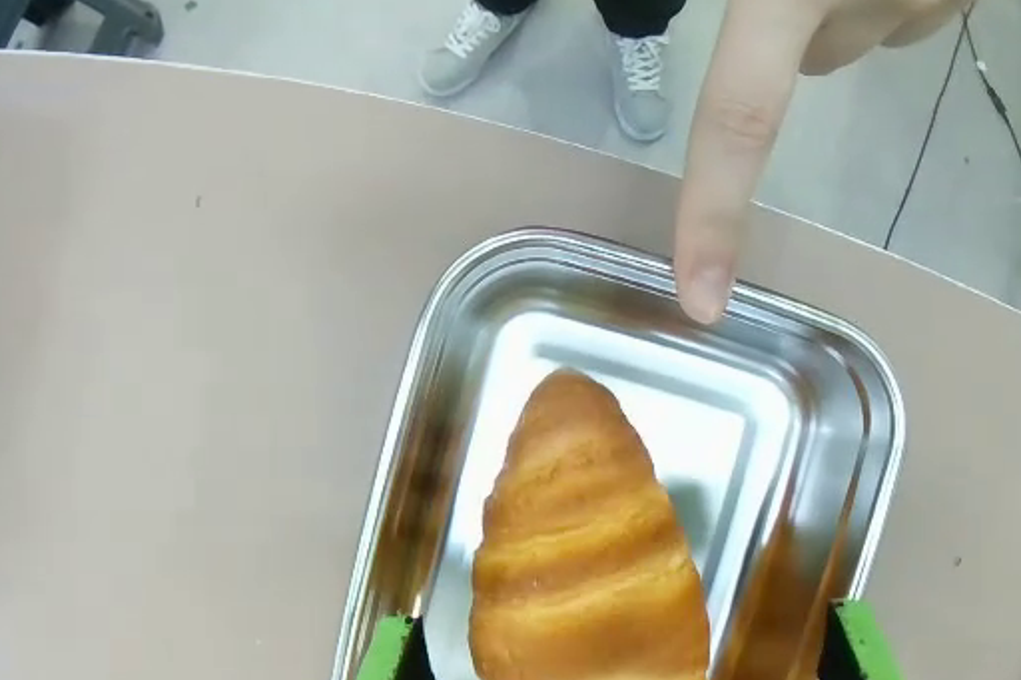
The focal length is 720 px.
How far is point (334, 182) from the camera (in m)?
0.21
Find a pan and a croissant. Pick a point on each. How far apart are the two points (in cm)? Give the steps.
Pan: at (860, 415), depth: about 19.1 cm
Croissant: at (589, 595), depth: about 18.5 cm
Gap in the image plane: about 8.9 cm
Depth gap = 19.1 - 18.5 = 0.6 cm
Total distance = sqrt(gap in the image plane^2 + depth gap^2) = sqrt(8.9^2 + 0.6^2) = 8.9 cm
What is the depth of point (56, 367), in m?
0.21
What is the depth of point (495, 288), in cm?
19.0
